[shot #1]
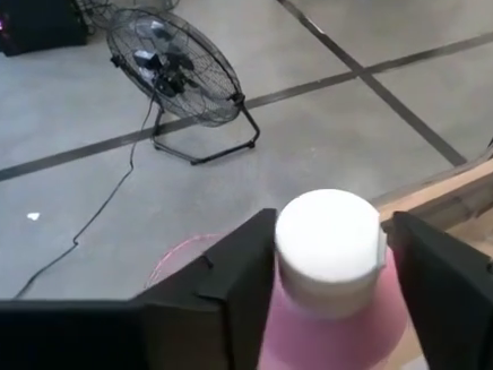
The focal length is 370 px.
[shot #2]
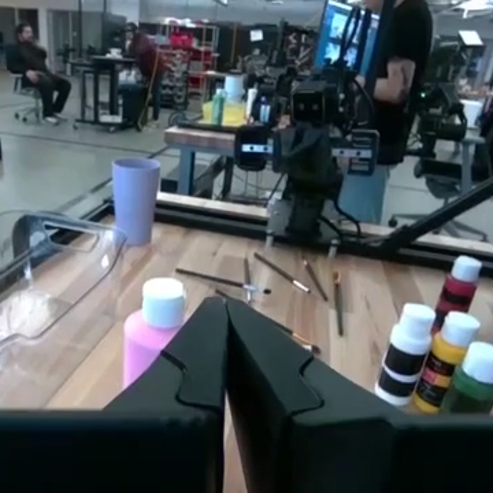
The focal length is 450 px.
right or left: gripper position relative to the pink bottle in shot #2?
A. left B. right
B
